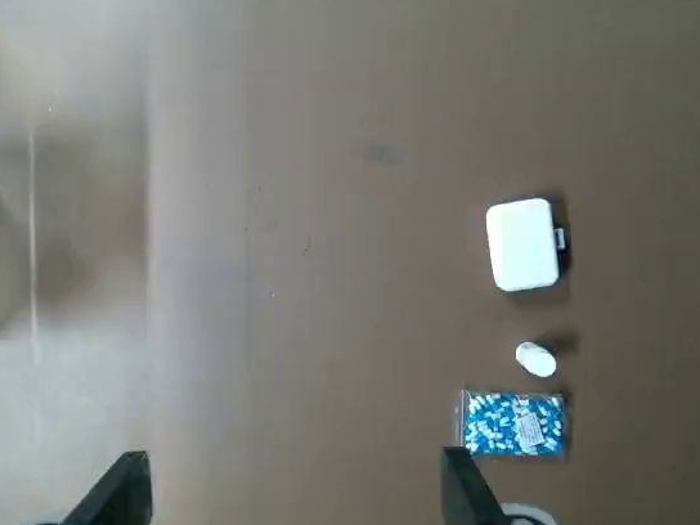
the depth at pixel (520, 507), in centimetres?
approximately 66.4 centimetres

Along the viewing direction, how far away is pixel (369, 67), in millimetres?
approximately 641 millimetres

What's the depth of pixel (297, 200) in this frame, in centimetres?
approximately 65.0 centimetres

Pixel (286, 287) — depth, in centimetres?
approximately 65.6 centimetres

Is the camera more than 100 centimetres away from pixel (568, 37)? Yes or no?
no

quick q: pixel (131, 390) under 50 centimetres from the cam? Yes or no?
no

